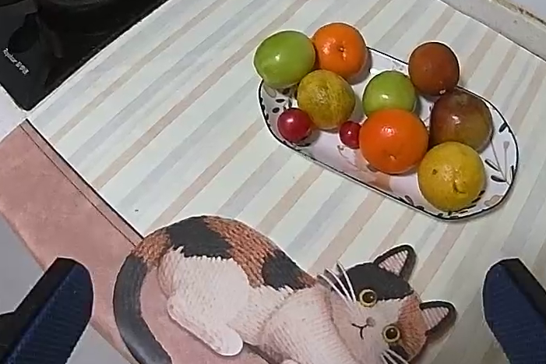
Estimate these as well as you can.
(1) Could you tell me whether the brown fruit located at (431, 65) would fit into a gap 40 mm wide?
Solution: No.
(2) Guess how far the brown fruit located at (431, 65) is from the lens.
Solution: 455 mm from the camera.
